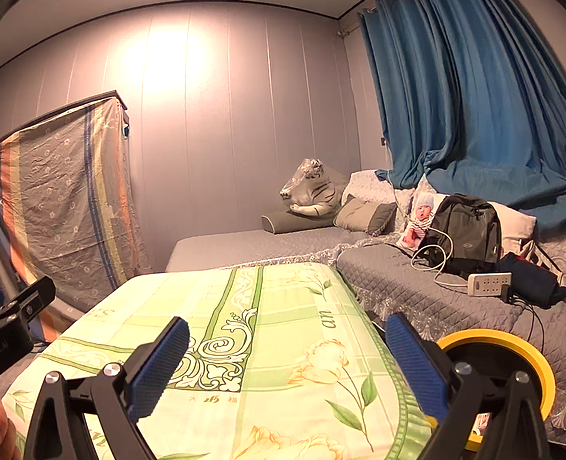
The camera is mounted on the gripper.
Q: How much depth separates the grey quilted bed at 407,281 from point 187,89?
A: 36.9 inches
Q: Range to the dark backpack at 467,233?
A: 35.3 inches
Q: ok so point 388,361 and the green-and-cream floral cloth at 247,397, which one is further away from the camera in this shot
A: point 388,361
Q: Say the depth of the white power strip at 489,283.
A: 24.2 inches
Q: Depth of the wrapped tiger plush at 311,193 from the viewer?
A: 83.6 inches
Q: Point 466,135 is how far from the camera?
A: 49.1 inches
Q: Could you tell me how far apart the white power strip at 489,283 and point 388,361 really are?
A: 24.8 inches
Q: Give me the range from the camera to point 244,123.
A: 81.4 inches
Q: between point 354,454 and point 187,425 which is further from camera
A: point 187,425
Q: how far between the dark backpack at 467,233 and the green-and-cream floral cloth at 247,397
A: 44.0 inches
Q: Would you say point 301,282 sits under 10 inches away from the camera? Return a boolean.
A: false
